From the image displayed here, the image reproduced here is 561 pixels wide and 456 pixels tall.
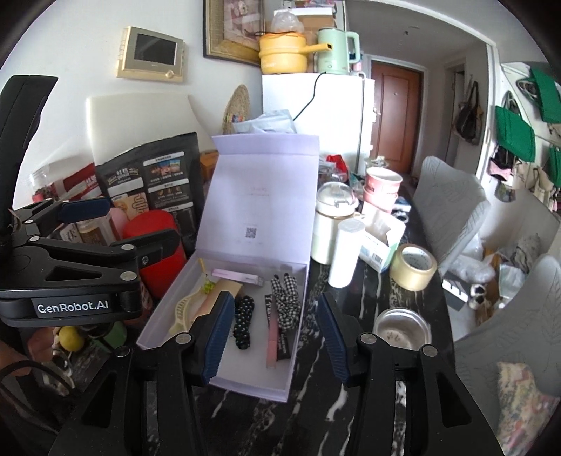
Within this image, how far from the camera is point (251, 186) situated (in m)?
0.420

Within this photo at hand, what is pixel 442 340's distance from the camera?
0.276 meters

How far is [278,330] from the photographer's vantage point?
11.72 inches

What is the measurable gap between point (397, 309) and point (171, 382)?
328mm

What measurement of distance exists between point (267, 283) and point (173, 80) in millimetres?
614

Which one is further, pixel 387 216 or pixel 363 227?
pixel 387 216

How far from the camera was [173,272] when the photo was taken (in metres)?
0.353

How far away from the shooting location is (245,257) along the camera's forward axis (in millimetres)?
393

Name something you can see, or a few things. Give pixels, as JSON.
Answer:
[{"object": "dark marbled table", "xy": [351, 414]}]

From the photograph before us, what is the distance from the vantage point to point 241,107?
2.020 ft

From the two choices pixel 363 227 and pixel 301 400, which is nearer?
pixel 301 400

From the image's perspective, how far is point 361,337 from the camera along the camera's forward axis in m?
0.078

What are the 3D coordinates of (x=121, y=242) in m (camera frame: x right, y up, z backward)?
(-0.082, -0.002, -0.094)

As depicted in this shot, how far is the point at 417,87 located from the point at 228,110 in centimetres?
366.0

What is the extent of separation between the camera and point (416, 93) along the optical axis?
2.356m

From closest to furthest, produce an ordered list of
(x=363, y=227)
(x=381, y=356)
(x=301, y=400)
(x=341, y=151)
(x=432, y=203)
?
(x=381, y=356)
(x=301, y=400)
(x=363, y=227)
(x=432, y=203)
(x=341, y=151)

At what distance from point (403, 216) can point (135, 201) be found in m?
0.736

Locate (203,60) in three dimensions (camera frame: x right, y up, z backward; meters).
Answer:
(-0.255, 0.631, -0.536)
